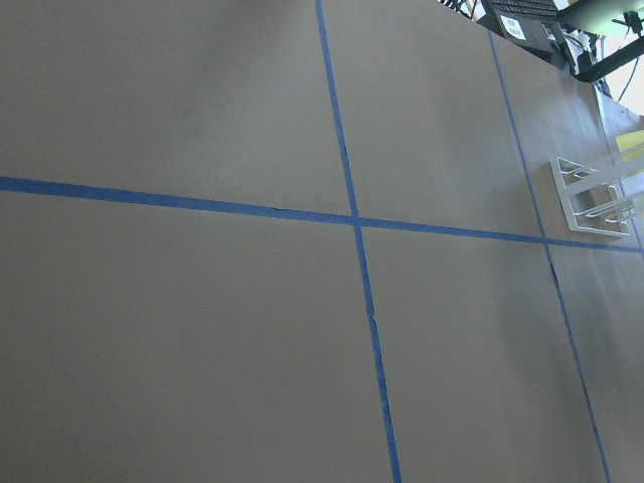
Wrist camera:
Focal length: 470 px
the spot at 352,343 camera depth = 44.5 centimetres
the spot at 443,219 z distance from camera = 58.9 centimetres
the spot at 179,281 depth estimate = 36.1 centimetres
